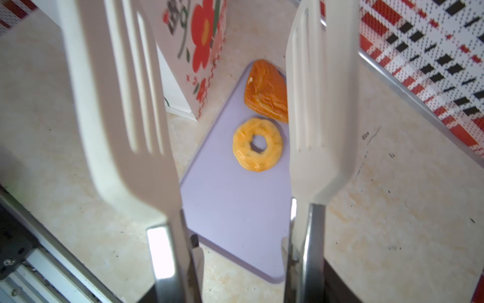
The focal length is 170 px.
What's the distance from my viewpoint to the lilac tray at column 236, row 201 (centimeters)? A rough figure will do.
From the lens, the lilac tray at column 236, row 201 is about 34 cm away.
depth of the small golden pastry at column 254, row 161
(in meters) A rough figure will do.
The small golden pastry at column 254, row 161 appears at a camera distance of 0.33 m.
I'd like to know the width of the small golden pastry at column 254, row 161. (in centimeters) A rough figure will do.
The width across the small golden pastry at column 254, row 161 works out to 10 cm.
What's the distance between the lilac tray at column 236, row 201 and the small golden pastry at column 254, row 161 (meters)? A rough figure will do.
The vector from the lilac tray at column 236, row 201 to the small golden pastry at column 254, row 161 has a length of 0.09 m.
